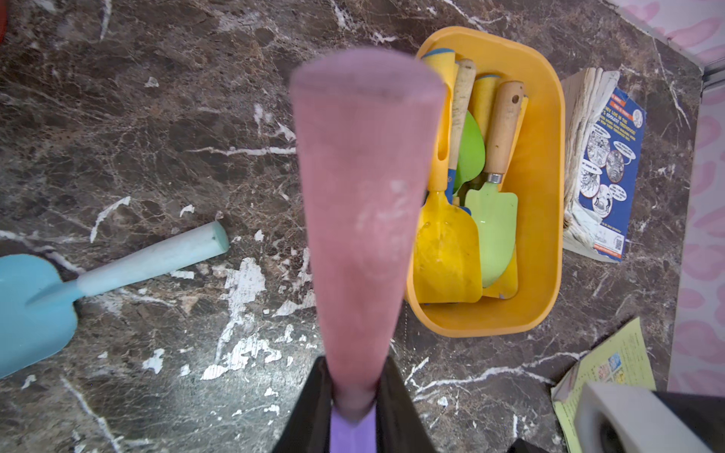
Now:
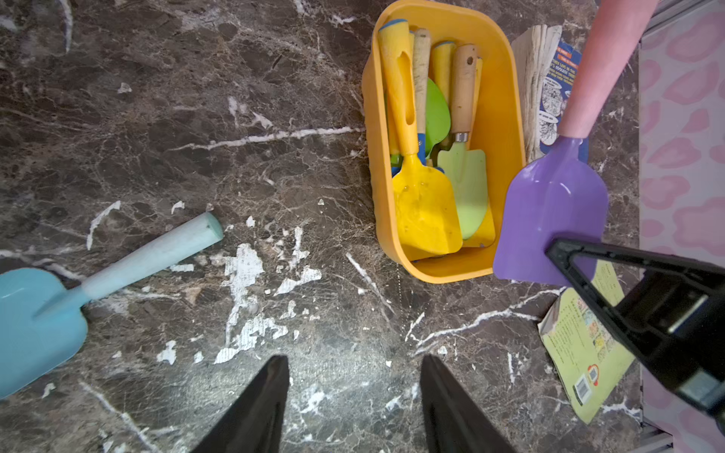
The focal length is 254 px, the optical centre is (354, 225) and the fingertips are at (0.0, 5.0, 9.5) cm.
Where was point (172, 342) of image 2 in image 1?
[161, 350]
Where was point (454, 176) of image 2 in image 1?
[481, 219]
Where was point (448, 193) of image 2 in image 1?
[473, 237]
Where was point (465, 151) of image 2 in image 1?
[496, 192]
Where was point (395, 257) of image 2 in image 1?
[405, 295]
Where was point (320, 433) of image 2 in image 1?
out of view
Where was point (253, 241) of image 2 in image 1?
[259, 256]
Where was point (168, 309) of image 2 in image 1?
[162, 315]
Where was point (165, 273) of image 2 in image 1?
[164, 277]
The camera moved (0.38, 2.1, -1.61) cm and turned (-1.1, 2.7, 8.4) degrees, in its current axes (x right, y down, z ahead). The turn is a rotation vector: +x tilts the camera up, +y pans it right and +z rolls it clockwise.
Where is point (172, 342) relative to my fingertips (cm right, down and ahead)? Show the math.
In image 1: (161, 350)
Lens distortion: small
Corrected for the turn = (161, 350) rotated by (1.1, -2.7, -8.4) degrees = (165, 377)
Disparity in y = 377 - 342 = 35 px
Pixels from centre = 377 - 225 = 152 px
Depth = (focal length * move down - pixels from centre * move ahead) / disparity = (254 * 2.1 - 152 * (-1.61)) / 35 = (533.4 - (-244.72)) / 35 = 778.12 / 35 = 22.2 cm
Right of the camera ~ -15.8 cm
Down from the camera ~ 9.6 cm
Offset = (right, down, depth) - fingertips = (-15.8, 9.6, 22.2) - (0.0, 5.0, 9.5) = (-15.8, 4.6, 12.7) cm
If I closed now, would that point be between the fingertips? no
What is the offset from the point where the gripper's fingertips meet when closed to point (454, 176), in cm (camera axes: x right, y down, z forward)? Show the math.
In image 1: (481, 219)
Lens distortion: small, but non-square pixels can throw off triangulation
Depth ~ 28.3 cm
Right of the camera ~ 11.2 cm
Down from the camera ~ -5.1 cm
Offset = (right, down, depth) - fingertips = (11.2, -5.1, 28.3) - (0.0, 5.0, 9.5) = (11.2, -10.1, 18.8) cm
If I closed now, would that point be between the fingertips? no
